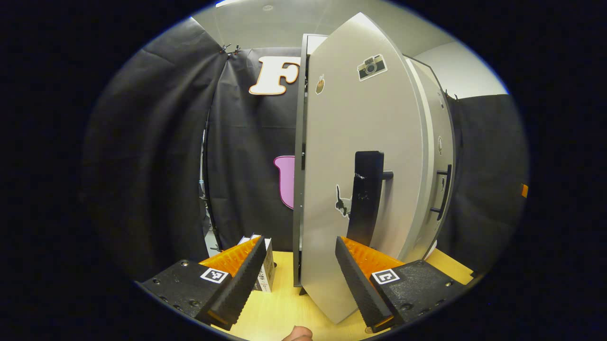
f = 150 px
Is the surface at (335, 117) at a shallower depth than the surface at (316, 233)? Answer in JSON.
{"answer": true}
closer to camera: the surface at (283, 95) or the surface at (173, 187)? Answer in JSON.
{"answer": "surface at (173, 187)"}
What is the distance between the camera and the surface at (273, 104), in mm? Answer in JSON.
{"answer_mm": 621}
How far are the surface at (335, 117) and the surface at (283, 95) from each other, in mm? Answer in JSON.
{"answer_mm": 524}
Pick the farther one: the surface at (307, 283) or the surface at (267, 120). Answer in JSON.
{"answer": "surface at (267, 120)"}
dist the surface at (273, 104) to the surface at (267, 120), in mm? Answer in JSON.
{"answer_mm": 87}
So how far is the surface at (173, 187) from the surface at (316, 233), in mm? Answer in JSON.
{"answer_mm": 577}
